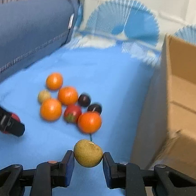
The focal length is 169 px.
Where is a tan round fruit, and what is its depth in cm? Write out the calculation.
Position in the image: (87, 153)
Endpoints: (80, 165), (94, 143)
Size in pixels = √((94 − 80)² + (165 − 143)²) = 26 px
Real size ≈ 2.2 cm
Depth = focal length × real size ÷ size in pixels = 169 × 2.2 ÷ 26 = 14.3 cm
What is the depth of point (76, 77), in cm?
40.5
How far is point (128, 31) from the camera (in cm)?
55.3
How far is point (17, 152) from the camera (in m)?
0.243
